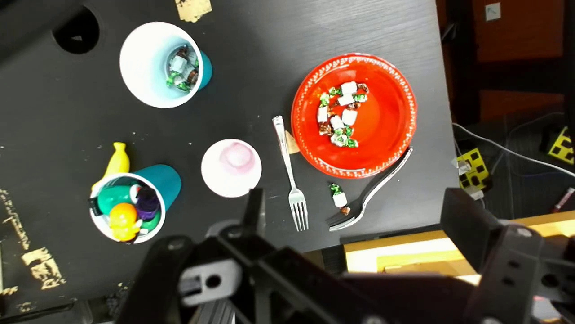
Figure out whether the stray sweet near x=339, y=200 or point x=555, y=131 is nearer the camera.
the stray sweet near x=339, y=200

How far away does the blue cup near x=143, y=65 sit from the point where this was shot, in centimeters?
about 42.2 cm

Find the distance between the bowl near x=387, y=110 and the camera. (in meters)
about 0.497 m

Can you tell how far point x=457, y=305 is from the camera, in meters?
about 0.085 m

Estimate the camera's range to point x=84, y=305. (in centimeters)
about 60.1 cm

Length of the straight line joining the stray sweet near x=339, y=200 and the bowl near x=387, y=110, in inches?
about 6.4 in

